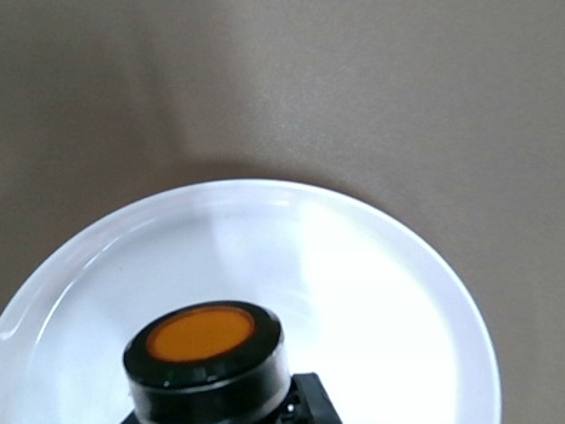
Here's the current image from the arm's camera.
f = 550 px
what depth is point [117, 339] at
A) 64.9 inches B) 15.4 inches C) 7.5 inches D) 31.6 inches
C
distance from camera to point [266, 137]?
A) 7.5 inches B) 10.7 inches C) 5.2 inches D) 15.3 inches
A
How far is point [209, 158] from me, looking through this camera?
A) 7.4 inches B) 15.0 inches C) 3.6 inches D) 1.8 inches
A
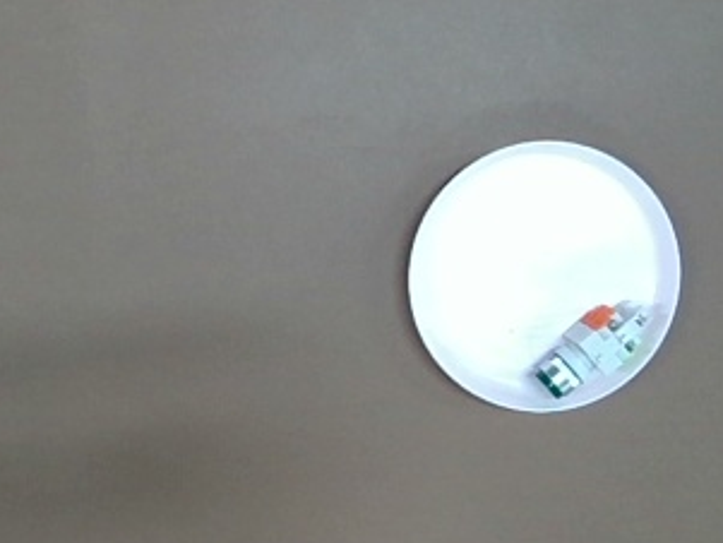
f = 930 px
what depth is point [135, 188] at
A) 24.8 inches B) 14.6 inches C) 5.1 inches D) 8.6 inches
A
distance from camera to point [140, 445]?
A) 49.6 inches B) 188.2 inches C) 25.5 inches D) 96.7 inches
C
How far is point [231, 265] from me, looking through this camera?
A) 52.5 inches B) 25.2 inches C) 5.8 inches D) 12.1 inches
B
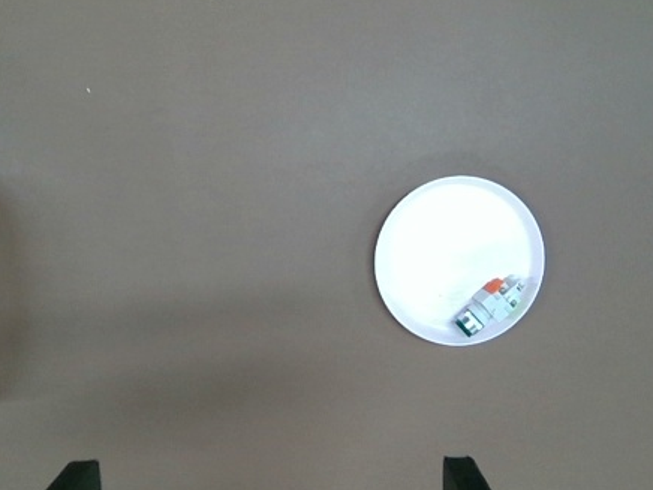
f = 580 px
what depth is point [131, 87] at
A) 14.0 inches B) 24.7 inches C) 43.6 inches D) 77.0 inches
B
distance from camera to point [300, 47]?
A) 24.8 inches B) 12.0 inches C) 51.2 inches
A
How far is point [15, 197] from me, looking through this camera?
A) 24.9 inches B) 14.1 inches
A
